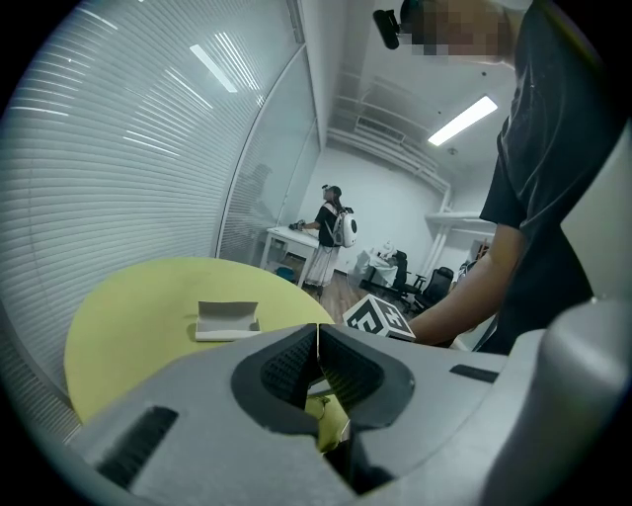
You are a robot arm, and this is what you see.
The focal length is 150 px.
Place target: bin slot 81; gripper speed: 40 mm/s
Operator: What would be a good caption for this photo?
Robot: A gripper's view of a round yellow-green table in an office, with one person close by and another in the background.
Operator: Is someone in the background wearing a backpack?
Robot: Yes, the person standing at the back of the room has a backpack on.
Operator: Which is more close to camera, the point at [342, 126] or the point at [407, 189]?
Robot: The point at [342, 126]
Operator: Which has the larger depth value, the point at [228, 322] or the point at [311, 330]?
Robot: The point at [228, 322]
Operator: Is the point at [356, 262] at less than 170 cm from the camera?
Robot: No
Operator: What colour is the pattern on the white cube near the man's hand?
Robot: Black
Operator: How far is the point at [311, 330] to the point at [228, 322]?
Robot: 38 cm
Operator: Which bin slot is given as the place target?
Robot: Bin slot 81
